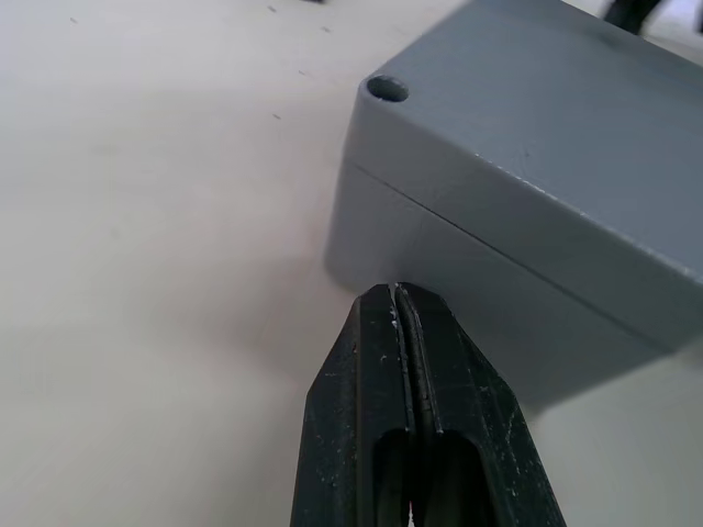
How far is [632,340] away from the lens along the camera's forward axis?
0.074 meters

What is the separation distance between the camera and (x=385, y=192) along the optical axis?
0.081 m

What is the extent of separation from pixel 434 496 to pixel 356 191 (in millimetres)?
53

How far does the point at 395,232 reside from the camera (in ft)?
0.279

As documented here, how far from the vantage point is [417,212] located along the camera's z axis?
0.264 ft

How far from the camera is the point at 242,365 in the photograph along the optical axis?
0.315 ft

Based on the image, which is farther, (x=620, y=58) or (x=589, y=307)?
(x=620, y=58)

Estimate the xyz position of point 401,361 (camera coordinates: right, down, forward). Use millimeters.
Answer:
(8, 16, 68)

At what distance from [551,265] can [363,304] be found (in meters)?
0.034

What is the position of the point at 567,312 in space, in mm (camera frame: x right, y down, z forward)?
(39, 9, 77)

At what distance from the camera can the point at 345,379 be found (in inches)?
2.61

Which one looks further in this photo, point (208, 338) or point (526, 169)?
point (208, 338)

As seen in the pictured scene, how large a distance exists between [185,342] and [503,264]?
7.0 cm

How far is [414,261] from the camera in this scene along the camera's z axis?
87 mm

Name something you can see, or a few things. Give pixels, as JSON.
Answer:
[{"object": "lid", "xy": [550, 121]}]

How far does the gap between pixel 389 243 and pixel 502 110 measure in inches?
1.26

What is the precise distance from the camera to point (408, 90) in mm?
73
